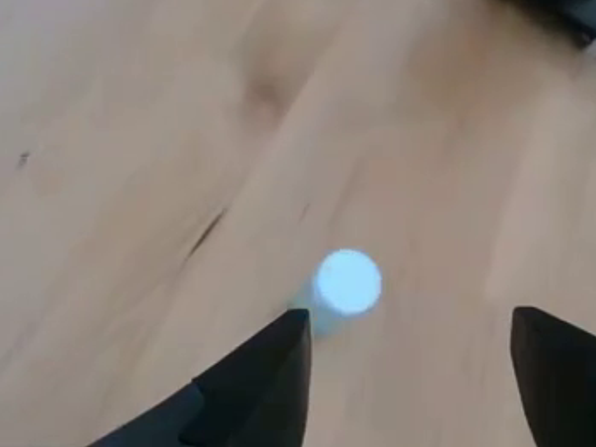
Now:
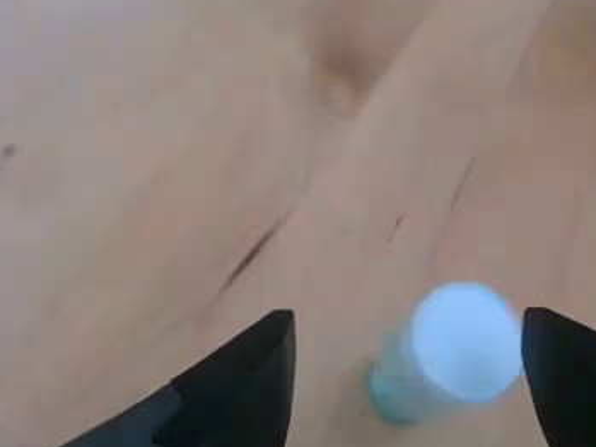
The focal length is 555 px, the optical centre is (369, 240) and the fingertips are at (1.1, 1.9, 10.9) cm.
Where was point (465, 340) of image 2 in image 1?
[351, 283]
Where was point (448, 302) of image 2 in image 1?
[340, 262]
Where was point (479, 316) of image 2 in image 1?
[357, 270]
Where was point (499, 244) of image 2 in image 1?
[374, 222]
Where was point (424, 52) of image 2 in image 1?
[325, 79]
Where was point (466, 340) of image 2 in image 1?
[352, 283]
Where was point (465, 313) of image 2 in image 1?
[349, 269]
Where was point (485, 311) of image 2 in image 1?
[361, 267]
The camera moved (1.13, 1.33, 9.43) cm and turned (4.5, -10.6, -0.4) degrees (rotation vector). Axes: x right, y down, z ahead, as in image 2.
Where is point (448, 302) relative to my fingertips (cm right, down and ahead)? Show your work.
Same point in image 1: (340, 262)
Lens distortion: small
With the camera's turn undone = (340, 262) rotated by (-4.5, 10.6, 0.4) degrees = (443, 306)
Parallax in x = 443 − 448 = -5 px, too small to triangulate
Depth by eye ≈ 12.6 cm
Right of the camera = (x − centre x) × depth ÷ focal length = (448 − 369) × 12.6 ÷ 555 = 1.8 cm
Down from the camera = (y − centre y) × depth ÷ focal length = (302 − 240) × 12.6 ÷ 555 = 1.4 cm
Offset = (right, down, depth) − fingertips = (1.8, 1.4, 12.6) − (1.1, 1.9, 10.9) = (0.7, -0.5, 1.7) cm
Would closing now pinch that exact spot? no
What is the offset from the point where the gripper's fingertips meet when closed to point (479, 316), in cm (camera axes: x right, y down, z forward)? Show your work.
Same point in image 1: (357, 270)
Lens distortion: small
With the camera's turn undone = (357, 270) rotated by (-4.5, 10.6, 0.4) degrees = (460, 315)
Parallax in x = 460 − 479 = -19 px
Pixels from centre = 460 − 369 = 91 px
Depth = (focal length × move right − pixels from centre × move ahead) ÷ parallax = (555 × 1.13 − 91 × 9.43) ÷ (-19) = (627.15 − 858.13) ÷ (-19) = -230.98 ÷ (-19) = 12.2 cm
Right of the camera = (x − centre x) × depth ÷ focal length = (479 − 369) × 12.2 ÷ 555 = 2.4 cm
Down from the camera = (y − centre y) × depth ÷ focal length = (316 − 240) × 12.2 ÷ 555 = 1.7 cm
Offset = (right, down, depth) − fingertips = (2.4, 1.7, 12.2) − (1.1, 1.9, 10.9) = (1.3, -0.2, 1.3) cm
Would closing now pinch that exact spot? maybe
